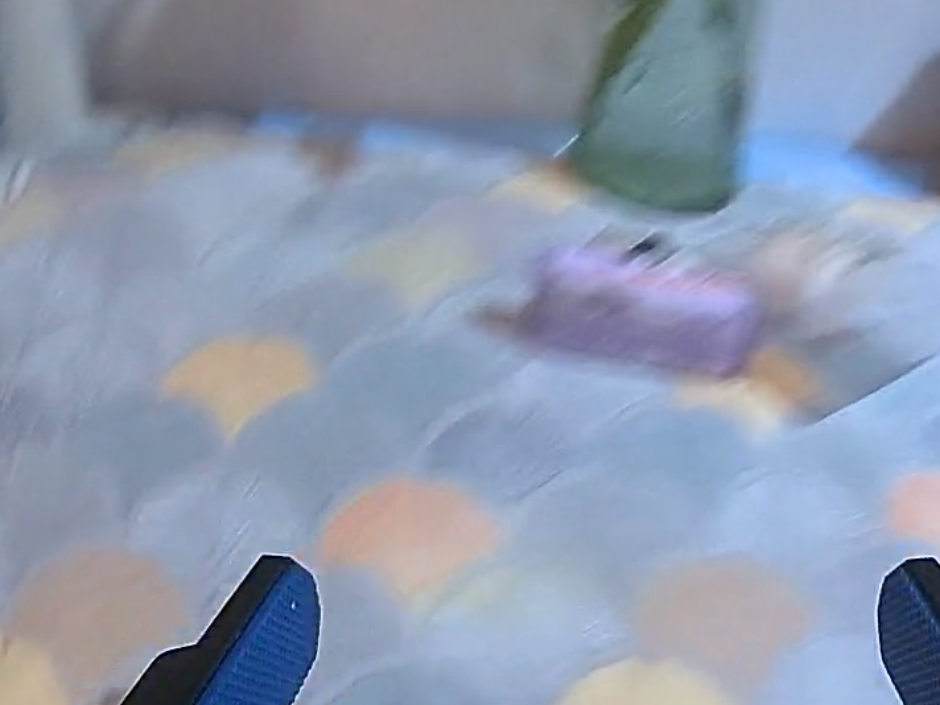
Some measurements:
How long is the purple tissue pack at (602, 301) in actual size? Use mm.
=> Roughly 84 mm.
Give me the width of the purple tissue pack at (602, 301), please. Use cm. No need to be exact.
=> Around 4 cm across.
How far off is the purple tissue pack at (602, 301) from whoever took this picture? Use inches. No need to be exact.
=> The purple tissue pack at (602, 301) sits about 11 in away.
